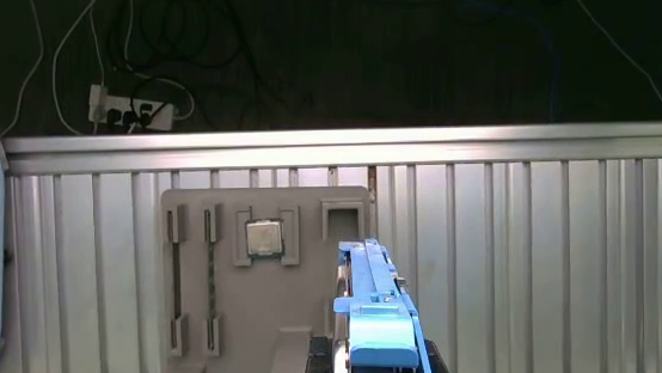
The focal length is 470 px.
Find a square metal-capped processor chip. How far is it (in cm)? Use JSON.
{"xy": [264, 233], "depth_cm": 45.9}
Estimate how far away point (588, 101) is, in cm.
133.7
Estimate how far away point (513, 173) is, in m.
0.485
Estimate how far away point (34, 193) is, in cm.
47.3
